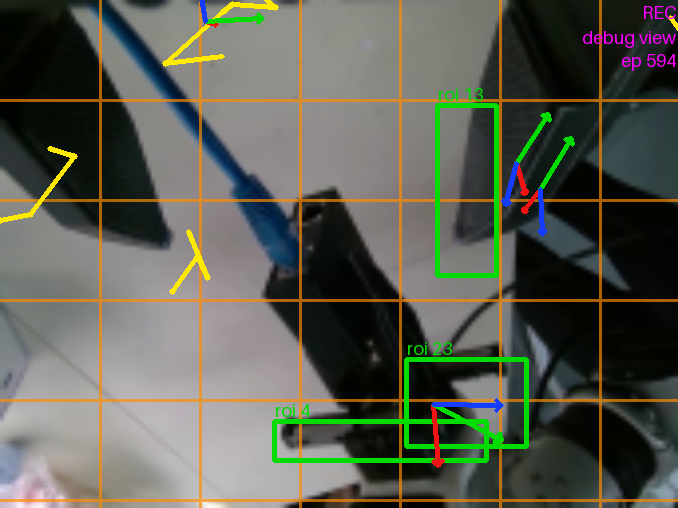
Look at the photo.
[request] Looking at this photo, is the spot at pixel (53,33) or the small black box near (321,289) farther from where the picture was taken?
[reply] the small black box near (321,289)
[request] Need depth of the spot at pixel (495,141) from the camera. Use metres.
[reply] 0.075 metres
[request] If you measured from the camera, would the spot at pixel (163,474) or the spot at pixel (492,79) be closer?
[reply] the spot at pixel (492,79)
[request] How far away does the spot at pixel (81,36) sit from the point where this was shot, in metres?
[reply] 0.070 metres
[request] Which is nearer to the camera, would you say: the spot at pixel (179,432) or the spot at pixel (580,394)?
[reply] the spot at pixel (580,394)
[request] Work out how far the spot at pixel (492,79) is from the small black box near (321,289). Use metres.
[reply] 0.074 metres
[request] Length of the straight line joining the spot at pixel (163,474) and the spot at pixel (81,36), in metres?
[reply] 0.538 metres
